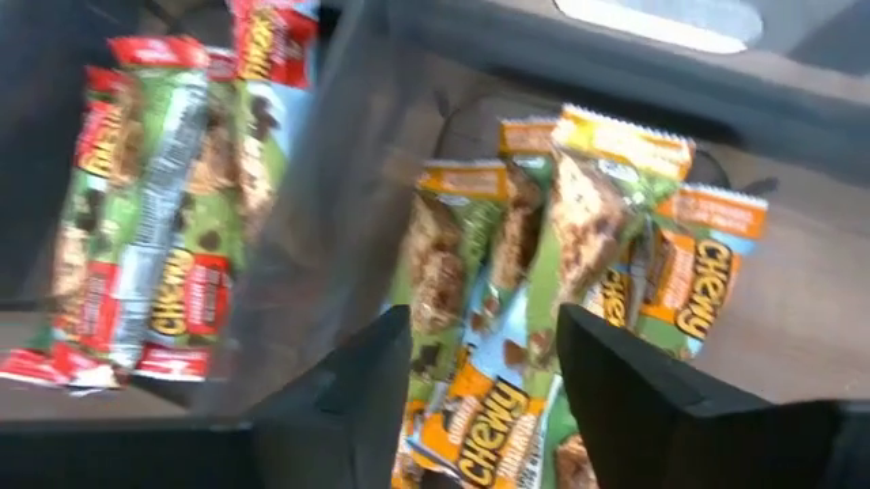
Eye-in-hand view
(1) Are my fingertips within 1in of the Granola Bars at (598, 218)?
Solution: No.
